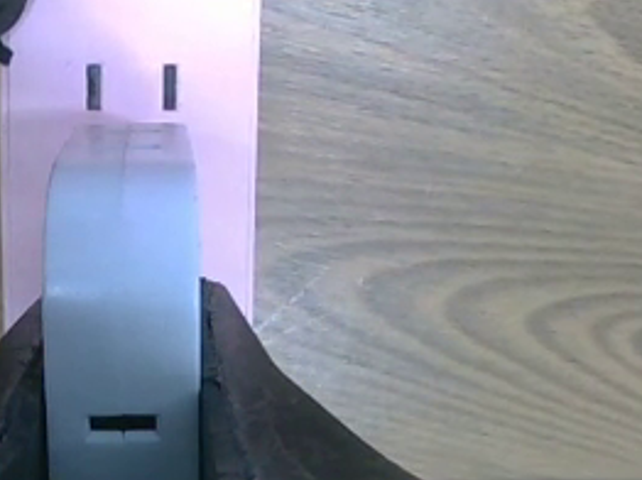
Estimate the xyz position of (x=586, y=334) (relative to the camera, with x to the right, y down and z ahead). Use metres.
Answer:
(0.055, 0.020, 0.218)

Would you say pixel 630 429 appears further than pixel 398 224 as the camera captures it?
Yes

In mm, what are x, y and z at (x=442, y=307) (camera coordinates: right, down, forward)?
(24, 14, 206)

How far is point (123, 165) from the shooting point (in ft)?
0.352

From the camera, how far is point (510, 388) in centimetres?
21.6

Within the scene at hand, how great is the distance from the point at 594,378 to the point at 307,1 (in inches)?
4.06

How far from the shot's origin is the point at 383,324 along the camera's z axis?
20.4cm

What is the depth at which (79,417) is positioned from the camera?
10.2 centimetres

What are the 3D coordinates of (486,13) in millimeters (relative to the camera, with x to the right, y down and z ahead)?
(32, -44, 193)

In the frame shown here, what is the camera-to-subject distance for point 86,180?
10.4 cm

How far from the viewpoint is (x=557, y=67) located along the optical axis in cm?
20.0

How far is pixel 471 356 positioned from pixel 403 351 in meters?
0.015

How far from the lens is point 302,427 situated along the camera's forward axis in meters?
0.095

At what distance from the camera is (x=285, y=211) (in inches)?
7.55

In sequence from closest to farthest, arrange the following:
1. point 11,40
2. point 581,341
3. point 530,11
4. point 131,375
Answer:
1. point 131,375
2. point 11,40
3. point 530,11
4. point 581,341

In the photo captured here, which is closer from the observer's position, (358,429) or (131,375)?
(131,375)

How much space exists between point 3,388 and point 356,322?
0.109m

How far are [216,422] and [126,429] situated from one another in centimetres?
1.4

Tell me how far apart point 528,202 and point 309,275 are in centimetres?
4.7

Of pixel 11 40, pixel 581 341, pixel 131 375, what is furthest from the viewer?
pixel 581 341

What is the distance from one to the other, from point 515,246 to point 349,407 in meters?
0.048

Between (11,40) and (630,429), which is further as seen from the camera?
(630,429)

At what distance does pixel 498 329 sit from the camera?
0.211 metres
